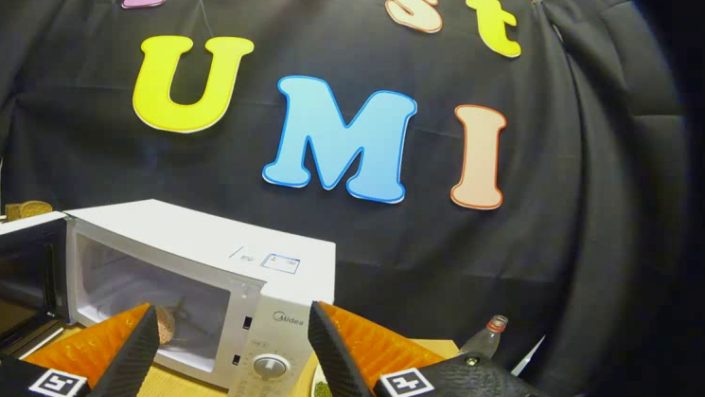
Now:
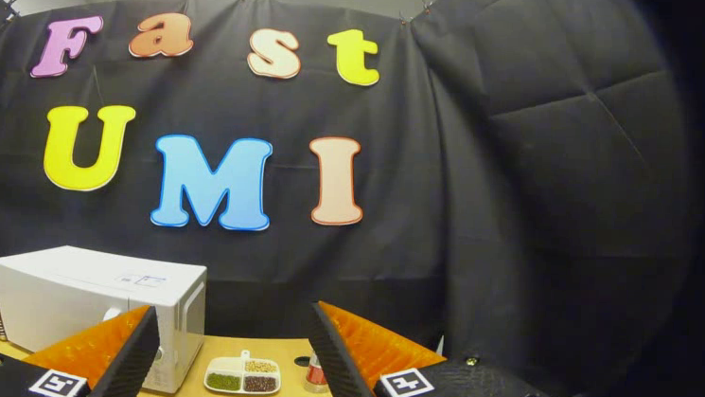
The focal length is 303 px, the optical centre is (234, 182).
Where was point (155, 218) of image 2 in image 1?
[268, 174]
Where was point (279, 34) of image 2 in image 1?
out of view
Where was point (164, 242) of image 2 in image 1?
[275, 205]
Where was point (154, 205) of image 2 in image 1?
[269, 157]
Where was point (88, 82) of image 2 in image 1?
[193, 13]
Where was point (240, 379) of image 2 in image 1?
hidden
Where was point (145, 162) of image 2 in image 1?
[261, 105]
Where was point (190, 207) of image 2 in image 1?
[314, 164]
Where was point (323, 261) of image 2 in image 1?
[453, 249]
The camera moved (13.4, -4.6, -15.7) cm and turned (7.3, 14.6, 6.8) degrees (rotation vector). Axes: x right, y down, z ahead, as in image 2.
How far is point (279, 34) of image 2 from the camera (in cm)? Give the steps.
In image 1: out of view, so can't triangulate
Depth by eye ≈ 99.4 cm
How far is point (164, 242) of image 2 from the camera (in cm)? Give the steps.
In image 1: (275, 205)
Lens distortion: too large to triangulate
Depth by eye ≈ 86.0 cm
